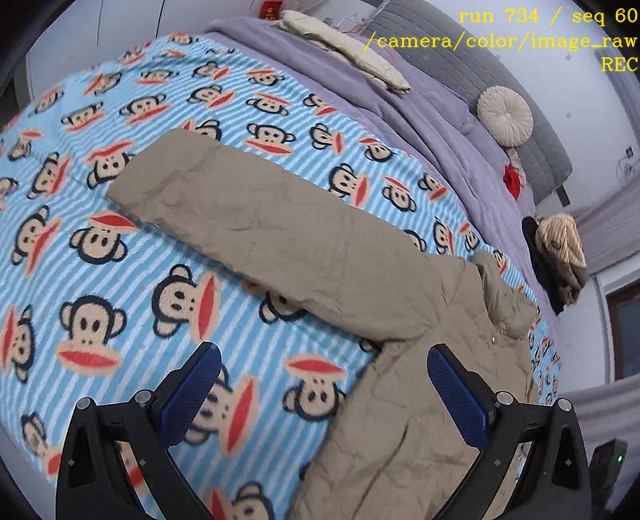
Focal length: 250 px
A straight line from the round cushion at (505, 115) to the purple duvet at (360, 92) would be 112 centimeters long.
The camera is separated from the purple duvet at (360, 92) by 49 centimeters.
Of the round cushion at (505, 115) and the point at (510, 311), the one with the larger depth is the round cushion at (505, 115).
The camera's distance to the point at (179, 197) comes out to 22 centimeters.
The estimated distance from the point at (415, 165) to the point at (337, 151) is 19 centimeters.
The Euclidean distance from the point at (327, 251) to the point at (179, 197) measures 17 centimeters.
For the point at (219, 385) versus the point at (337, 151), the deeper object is the point at (337, 151).
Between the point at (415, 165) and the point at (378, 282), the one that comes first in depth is the point at (378, 282).
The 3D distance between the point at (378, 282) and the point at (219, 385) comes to 20 centimeters.
